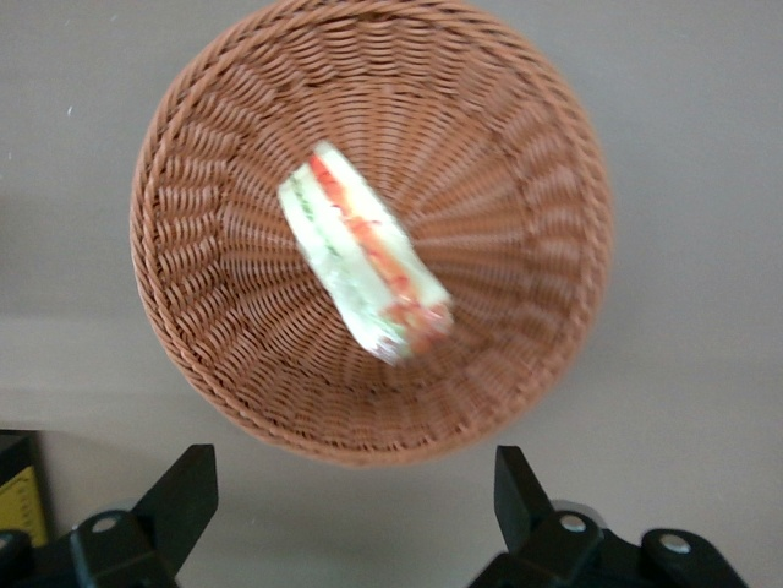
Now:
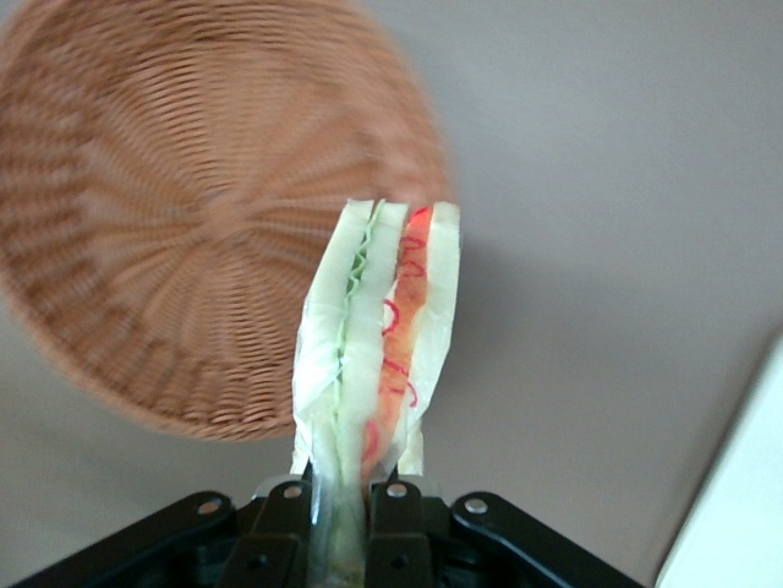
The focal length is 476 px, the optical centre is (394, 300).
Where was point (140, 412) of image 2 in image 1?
[340, 448]
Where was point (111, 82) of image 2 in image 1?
[237, 146]
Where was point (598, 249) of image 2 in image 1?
[726, 183]
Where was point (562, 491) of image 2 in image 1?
[738, 425]
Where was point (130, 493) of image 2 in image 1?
[315, 538]
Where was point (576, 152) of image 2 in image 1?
[687, 98]
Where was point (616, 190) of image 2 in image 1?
[732, 124]
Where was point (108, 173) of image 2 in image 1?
[246, 232]
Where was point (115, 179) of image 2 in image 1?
[253, 236]
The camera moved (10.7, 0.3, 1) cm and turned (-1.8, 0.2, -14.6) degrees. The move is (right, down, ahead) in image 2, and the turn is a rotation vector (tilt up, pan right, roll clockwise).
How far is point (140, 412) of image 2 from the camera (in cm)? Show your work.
Same point in image 1: (340, 448)
Lens distortion: small
Corrected for the turn = (340, 448) rotated by (1.8, -0.2, 14.6) degrees = (305, 414)
Disparity in x = 305 - 140 = 165 px
Pixels from centre = 305 - 394 = -89 px
Depth = (focal length * move right - pixels from centre * move ahead) / disparity = (476 * 10.7 - (-89) * 1) / 165 = (5093.2 - (-89)) / 165 = 5182.2 / 165 = 31.4 cm
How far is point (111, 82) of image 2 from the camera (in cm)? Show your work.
Same point in image 1: (237, 146)
Lens distortion: small
Corrected for the turn = (237, 146) rotated by (1.8, -0.2, 14.6) degrees = (280, 94)
Disparity in x = 280 - 111 = 169 px
Pixels from centre = 280 - 394 = -114 px
Depth = (focal length * move right - pixels from centre * move ahead) / disparity = (476 * 10.7 - (-114) * 1) / 169 = (5093.2 - (-114)) / 169 = 5207.2 / 169 = 30.8 cm
